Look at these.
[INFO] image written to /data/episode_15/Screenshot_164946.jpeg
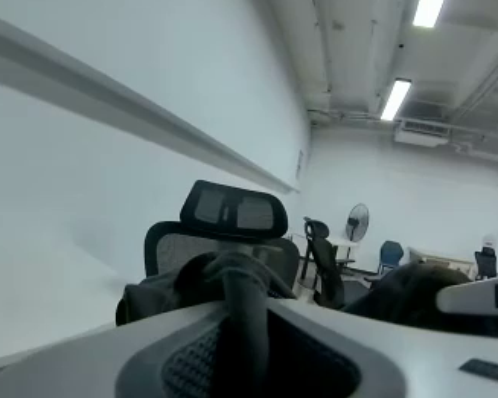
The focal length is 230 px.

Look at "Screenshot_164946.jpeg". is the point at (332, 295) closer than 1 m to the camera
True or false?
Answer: false
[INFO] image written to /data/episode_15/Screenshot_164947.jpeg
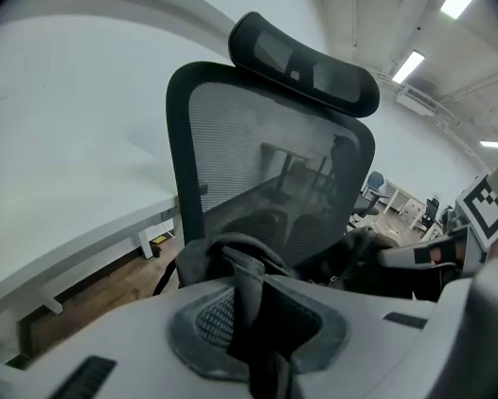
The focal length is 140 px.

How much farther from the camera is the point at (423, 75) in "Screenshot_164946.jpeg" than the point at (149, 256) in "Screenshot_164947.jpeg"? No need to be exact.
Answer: 1.8 m
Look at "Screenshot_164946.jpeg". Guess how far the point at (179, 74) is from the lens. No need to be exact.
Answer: 1.1 m
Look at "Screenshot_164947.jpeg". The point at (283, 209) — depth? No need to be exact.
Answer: 0.3 m
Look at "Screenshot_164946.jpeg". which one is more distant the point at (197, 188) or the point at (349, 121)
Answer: the point at (349, 121)
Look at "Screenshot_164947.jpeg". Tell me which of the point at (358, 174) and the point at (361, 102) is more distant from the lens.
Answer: the point at (358, 174)
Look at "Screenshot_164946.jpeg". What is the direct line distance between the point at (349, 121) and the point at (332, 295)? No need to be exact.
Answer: 3.7 m
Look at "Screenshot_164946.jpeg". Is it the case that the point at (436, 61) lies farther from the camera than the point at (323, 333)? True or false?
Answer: true
